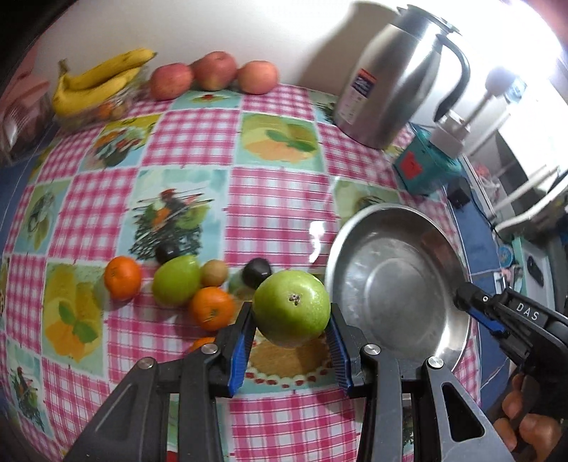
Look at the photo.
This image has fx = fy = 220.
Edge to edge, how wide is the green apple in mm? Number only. 36
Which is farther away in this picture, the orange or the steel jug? steel jug
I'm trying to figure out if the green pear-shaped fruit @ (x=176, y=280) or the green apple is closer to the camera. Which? green apple
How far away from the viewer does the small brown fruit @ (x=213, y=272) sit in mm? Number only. 178
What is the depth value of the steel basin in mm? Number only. 243
